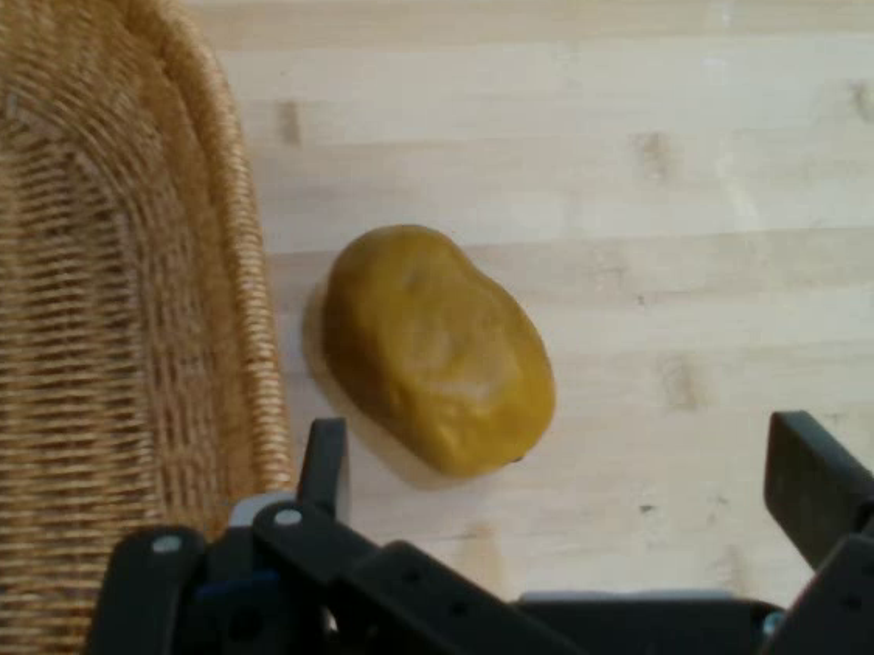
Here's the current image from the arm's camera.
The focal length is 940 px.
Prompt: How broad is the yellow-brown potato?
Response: 6.0 centimetres

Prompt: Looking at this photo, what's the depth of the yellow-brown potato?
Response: 29.8 centimetres

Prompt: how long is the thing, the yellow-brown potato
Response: 9.0 centimetres

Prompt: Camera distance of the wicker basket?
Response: 33.3 centimetres

